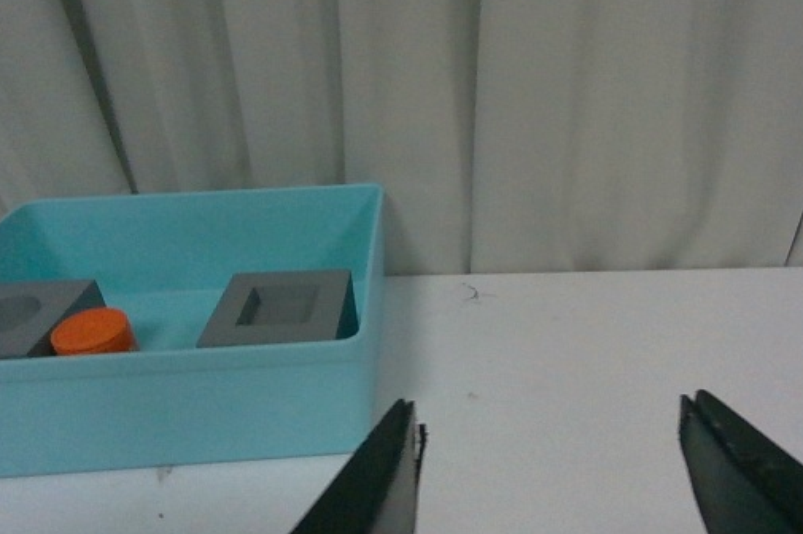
Input: Along the approach axis only, how far from the fingertips to the box at <172, 402>?
Output: Roughly 8.5 in.
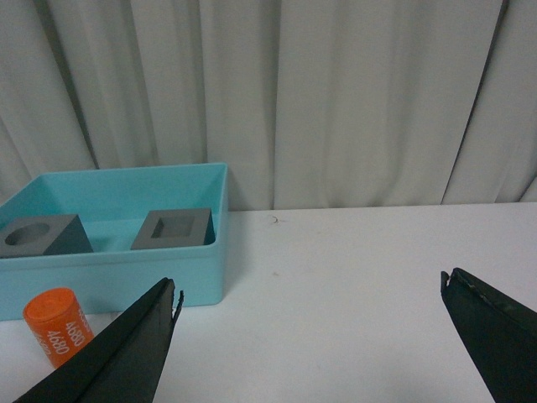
Input: Along the approach axis only, how far from the fingertips to the box at <126, 274>?
Output: Roughly 8.5 in.
